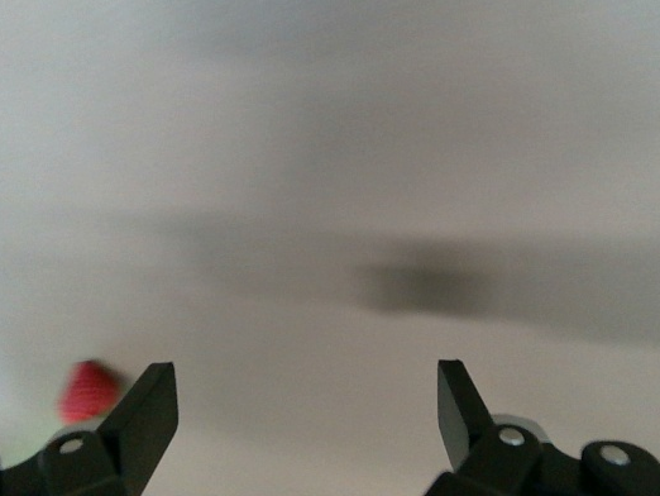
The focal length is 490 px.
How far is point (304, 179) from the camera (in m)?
0.20
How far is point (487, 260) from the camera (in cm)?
18.5
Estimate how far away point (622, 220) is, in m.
0.16
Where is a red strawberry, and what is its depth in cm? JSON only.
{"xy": [90, 394], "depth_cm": 28.6}
